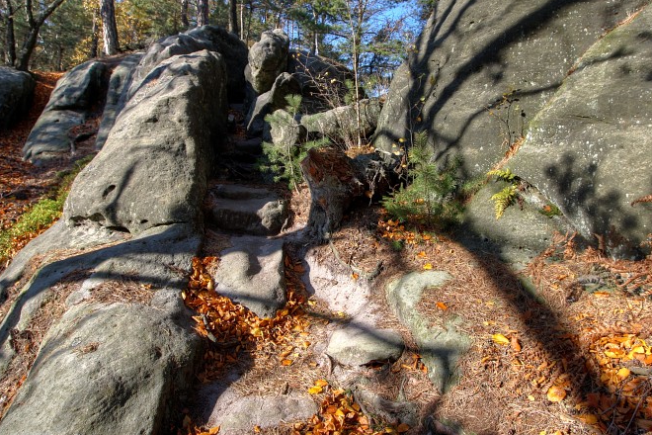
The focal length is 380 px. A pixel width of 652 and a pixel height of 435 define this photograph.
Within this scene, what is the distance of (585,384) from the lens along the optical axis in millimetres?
2538

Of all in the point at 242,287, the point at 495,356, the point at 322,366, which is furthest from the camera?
the point at 242,287

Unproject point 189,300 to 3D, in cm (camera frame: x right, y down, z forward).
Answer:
(-143, 86, 427)

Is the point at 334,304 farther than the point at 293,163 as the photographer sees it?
No

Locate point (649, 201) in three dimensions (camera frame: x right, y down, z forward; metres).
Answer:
(2.36, -0.12, 2.53)

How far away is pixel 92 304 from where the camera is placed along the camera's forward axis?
157 inches

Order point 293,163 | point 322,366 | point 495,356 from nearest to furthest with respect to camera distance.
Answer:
point 495,356
point 322,366
point 293,163

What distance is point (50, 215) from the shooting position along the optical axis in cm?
696

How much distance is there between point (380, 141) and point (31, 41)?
13954 mm

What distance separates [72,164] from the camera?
9.29 meters

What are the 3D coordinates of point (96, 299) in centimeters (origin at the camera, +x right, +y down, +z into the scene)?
(-225, 79, 408)

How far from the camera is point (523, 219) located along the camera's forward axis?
418cm

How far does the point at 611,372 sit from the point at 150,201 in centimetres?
535

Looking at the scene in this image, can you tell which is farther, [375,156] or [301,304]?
[375,156]

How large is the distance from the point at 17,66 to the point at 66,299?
1387 centimetres

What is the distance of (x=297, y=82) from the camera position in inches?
371

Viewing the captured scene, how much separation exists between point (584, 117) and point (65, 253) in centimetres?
647

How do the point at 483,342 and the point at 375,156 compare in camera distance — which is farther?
the point at 375,156

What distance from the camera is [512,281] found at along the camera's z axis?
146 inches

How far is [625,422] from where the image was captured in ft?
7.28

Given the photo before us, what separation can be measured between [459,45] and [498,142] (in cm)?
222

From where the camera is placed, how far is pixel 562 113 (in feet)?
13.3

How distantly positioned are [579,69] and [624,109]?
3.60ft
